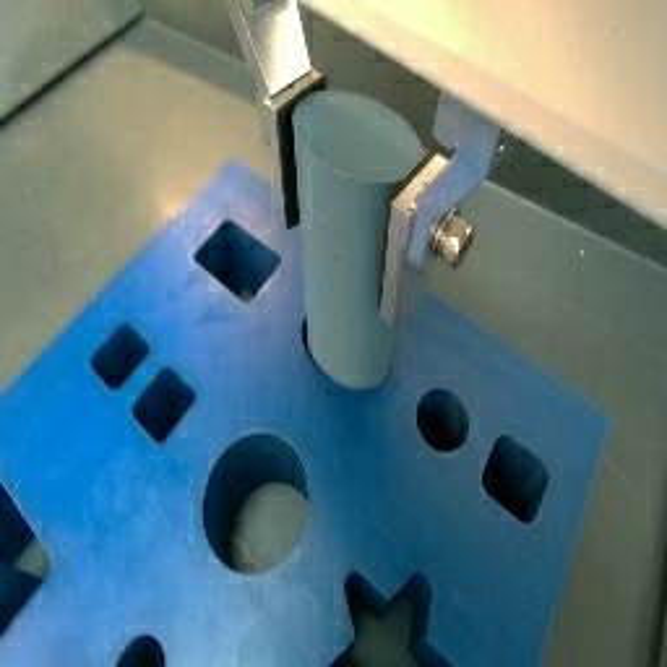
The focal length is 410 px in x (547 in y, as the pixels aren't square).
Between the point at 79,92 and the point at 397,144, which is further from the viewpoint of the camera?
the point at 79,92

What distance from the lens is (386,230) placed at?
12.6cm

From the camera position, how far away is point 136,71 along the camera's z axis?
38.6 cm

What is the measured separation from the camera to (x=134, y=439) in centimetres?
17.6

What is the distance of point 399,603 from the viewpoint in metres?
0.187

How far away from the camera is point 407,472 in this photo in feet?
0.548

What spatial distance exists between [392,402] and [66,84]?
0.394 metres

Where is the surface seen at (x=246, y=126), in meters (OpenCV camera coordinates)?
(-0.068, -0.133, 0.347)

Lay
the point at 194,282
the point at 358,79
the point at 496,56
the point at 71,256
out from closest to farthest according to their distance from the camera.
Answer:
the point at 496,56 < the point at 194,282 < the point at 71,256 < the point at 358,79

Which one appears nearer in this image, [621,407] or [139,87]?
[621,407]

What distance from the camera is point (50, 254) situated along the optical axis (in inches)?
11.42

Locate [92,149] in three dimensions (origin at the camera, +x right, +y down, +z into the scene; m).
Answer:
(-0.196, -0.116, 0.339)

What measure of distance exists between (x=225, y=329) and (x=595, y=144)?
164mm

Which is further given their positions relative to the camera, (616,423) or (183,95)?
(183,95)

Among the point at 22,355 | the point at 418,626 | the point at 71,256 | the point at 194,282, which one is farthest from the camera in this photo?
the point at 71,256

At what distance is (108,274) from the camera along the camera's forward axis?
0.920 ft

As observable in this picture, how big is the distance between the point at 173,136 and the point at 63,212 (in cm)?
9.7

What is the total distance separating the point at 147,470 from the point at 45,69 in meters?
0.357

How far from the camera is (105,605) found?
0.148m

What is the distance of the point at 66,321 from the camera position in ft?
0.867

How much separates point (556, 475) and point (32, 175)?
0.395 metres

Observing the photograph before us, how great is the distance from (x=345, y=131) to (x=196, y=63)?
1.094ft

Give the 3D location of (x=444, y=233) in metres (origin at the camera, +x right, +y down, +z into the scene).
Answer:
(0.032, -0.020, 0.109)
